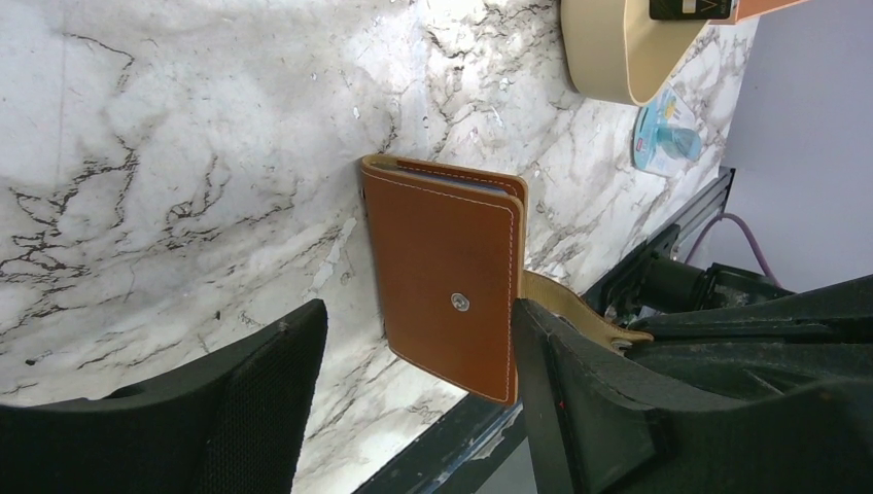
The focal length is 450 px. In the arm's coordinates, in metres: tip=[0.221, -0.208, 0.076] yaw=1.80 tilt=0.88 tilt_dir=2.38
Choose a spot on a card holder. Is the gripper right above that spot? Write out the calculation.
Card holder: pixel (447, 211)
Spot straight below the gripper: (311, 249)
Error right in the picture ≈ 0.030 m
Error up in the picture ≈ 0.022 m
Picture right, in the arm's axes = (cos(yaw), sin(yaw)) = (cos(1.80), sin(1.80)) = (-0.227, 0.974)
Picture up, in the arm's axes = (-sin(yaw), cos(yaw)) = (-0.974, -0.227)
Move = error right × picture right + error up × picture up = 0.030 × (-0.227, 0.974) + 0.022 × (-0.974, -0.227) = (-0.028, 0.024) m
Target = tip + move = (0.221, -0.208) + (-0.028, 0.024) = (0.193, -0.184) m
Length of the move = √((-0.028)² + 0.024²) = 0.037 m
Lined up (within 0.02 m)? 0.037 ≥ 0.02, so no
